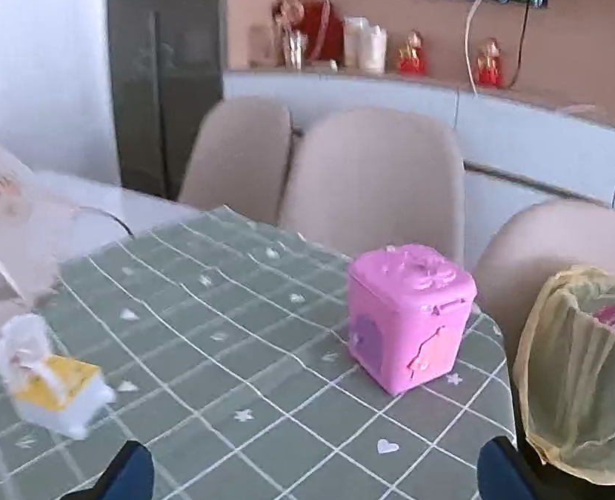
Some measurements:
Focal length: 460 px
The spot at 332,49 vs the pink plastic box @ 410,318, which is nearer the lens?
The pink plastic box @ 410,318
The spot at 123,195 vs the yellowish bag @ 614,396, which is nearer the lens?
The yellowish bag @ 614,396
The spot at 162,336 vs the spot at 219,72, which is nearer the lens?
The spot at 162,336
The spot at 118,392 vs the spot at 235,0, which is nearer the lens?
The spot at 118,392
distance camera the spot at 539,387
14.2 inches
